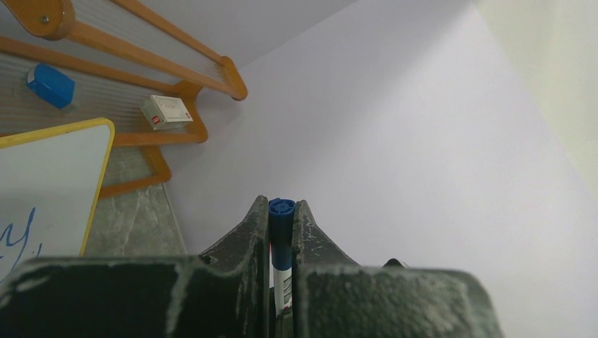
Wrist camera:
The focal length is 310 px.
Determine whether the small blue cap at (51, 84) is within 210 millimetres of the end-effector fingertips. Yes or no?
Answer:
No.
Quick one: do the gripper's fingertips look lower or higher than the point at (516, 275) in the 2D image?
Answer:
Higher.
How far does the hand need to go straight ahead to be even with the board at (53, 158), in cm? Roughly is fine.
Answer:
About 9 centimetres.
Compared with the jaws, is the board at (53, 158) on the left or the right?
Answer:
Left.
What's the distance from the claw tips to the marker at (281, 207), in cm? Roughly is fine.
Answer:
About 2 centimetres.
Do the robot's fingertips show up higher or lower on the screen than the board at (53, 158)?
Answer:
Lower.
